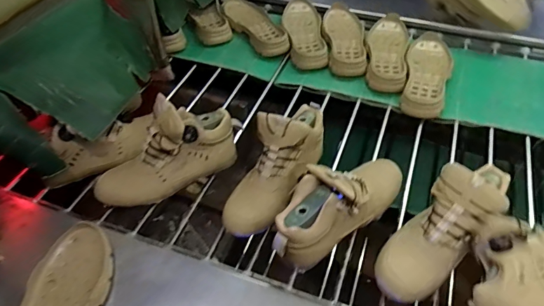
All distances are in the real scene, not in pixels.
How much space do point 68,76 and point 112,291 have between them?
37.1cm

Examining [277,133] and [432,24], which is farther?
[432,24]

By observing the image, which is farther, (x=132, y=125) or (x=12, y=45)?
(x=132, y=125)

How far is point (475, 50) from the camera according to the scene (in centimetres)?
100.3

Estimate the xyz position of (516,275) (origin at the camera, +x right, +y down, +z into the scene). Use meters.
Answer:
(0.300, 0.150, 0.486)

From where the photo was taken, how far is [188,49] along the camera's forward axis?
38.97 inches

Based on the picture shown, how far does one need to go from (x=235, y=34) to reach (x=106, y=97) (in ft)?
1.383

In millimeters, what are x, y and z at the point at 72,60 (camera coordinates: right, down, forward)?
(-351, -162, 696)

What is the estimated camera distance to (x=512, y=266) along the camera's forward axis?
498 mm

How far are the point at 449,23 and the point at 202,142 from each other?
764 millimetres

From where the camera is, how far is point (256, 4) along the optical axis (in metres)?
1.123

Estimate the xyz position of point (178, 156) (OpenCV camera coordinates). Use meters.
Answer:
(-0.161, 0.007, 0.682)

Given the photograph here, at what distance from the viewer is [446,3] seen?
1.011m

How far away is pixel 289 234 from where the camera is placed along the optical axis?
22.02 inches

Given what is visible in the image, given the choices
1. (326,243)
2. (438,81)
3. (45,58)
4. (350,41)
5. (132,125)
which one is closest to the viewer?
(326,243)

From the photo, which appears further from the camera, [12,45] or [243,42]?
[243,42]

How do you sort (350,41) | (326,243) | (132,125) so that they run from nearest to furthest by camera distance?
(326,243) < (132,125) < (350,41)

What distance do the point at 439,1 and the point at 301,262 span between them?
0.802 m

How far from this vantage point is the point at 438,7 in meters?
1.038

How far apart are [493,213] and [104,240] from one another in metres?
0.562

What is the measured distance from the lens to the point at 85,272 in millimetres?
572

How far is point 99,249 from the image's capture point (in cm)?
59.3

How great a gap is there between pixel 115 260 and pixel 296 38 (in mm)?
670
